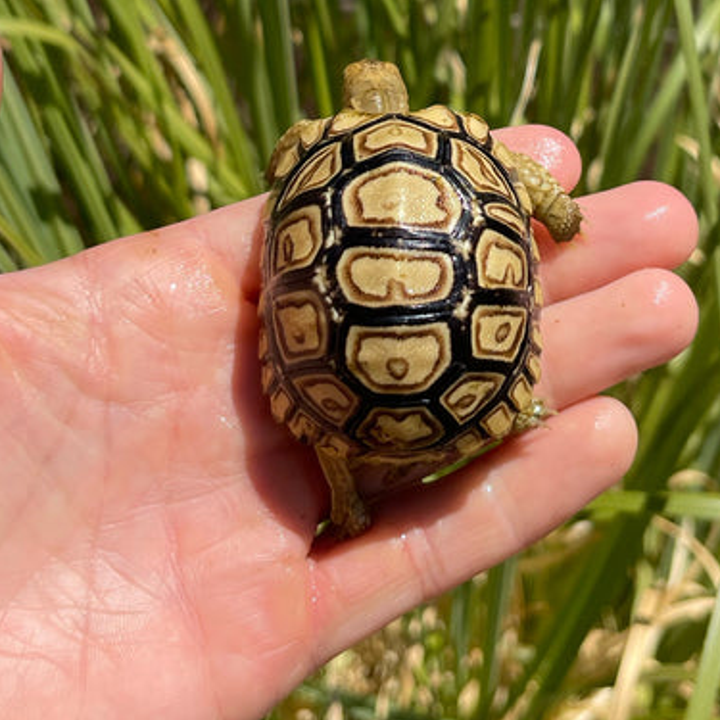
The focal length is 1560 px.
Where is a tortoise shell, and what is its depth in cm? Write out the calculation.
Pixel: (398, 290)
Edges: (394, 114), (406, 479)
Span in pixels = sqrt((406 - 394)**2 + (479 - 114)**2) = 365 px
Real span ~ 5.5 cm
Depth = focal length * real span / span in pixels = 1560 * 5.5 / 365 = 23.5 cm
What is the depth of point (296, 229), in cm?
24.1
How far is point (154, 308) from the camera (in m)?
0.259
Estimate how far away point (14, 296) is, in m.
0.246
